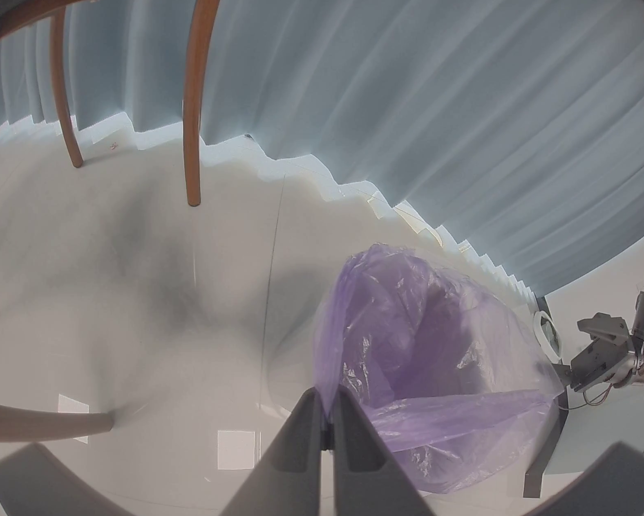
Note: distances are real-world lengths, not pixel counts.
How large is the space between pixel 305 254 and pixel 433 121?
0.519 metres

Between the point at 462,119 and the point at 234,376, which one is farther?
the point at 462,119

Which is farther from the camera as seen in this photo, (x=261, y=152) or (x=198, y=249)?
(x=261, y=152)

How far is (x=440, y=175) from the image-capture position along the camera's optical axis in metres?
0.660

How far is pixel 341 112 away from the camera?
511 mm

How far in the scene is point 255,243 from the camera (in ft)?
1.407

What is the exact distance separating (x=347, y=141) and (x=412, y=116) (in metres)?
0.193

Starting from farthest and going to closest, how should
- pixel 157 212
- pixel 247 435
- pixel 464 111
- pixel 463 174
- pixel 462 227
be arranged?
1. pixel 462 227
2. pixel 463 174
3. pixel 464 111
4. pixel 157 212
5. pixel 247 435

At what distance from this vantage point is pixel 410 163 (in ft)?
1.972

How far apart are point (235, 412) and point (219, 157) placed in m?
0.574

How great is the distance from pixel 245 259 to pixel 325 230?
220 mm

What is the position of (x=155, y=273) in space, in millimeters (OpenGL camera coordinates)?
(-285, -21, -305)

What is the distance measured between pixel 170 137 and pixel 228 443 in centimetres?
70.0

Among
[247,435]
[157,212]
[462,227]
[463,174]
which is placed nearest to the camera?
[247,435]

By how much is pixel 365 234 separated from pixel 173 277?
1.601ft

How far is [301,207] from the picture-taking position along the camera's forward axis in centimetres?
54.5

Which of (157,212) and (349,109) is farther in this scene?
(349,109)

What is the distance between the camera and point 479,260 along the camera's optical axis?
971 millimetres

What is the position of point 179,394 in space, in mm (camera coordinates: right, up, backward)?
(-210, -194, -235)

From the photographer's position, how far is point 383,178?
0.685 m

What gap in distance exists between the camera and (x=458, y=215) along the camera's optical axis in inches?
30.15

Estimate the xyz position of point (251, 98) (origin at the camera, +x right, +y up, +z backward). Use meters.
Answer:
(-0.175, 0.402, -0.448)

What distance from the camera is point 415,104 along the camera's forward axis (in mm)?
446
